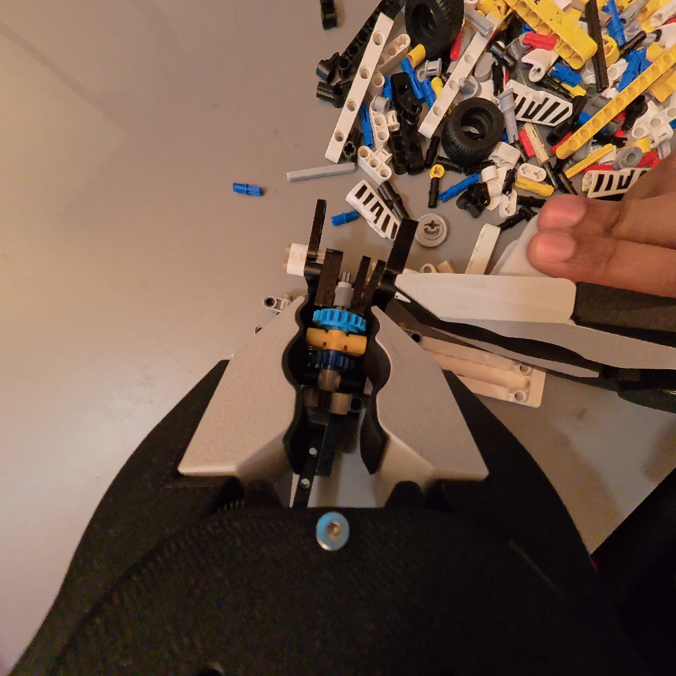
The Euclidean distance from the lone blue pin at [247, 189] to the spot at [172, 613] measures 18 centimetres.
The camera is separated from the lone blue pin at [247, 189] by 16 centimetres.
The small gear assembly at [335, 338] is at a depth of 12 centimetres.
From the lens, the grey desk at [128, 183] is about 17 centimetres away.
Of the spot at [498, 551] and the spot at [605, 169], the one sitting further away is the spot at [605, 169].
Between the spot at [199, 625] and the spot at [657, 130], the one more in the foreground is the spot at [199, 625].
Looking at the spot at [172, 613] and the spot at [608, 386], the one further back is the spot at [608, 386].
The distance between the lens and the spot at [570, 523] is 6 centimetres.
